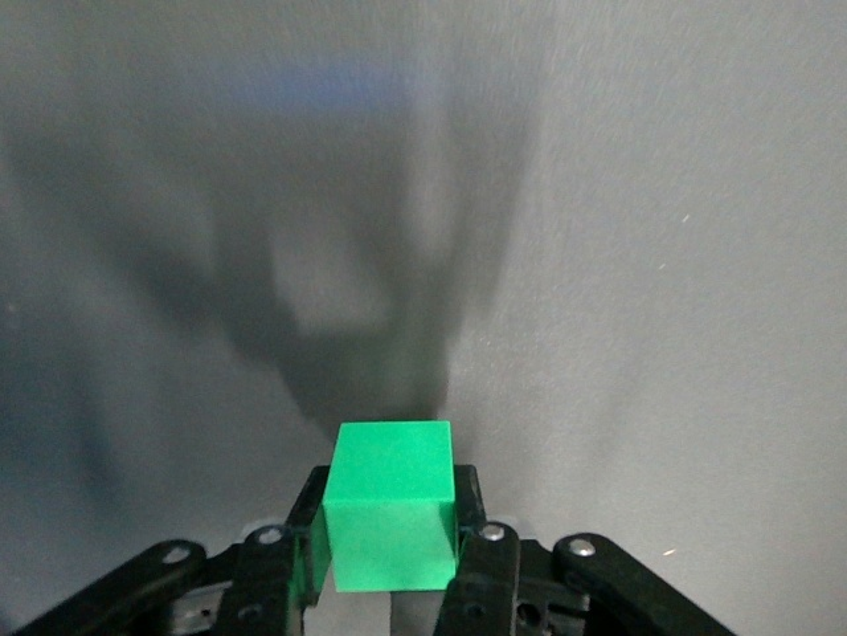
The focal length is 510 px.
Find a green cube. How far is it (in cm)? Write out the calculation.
Location: (391, 501)
Endpoints: (386, 423), (392, 590)
Apparent size = sqrt((392 - 386)**2 + (590 - 423)**2) = 167 px
True size ~ 4.6 cm
Depth = focal length * true size / apparent size = 510 * 4.6 / 167 = 14.0 cm
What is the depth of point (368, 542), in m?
0.14
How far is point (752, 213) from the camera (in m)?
0.15
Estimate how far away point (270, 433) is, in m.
0.18
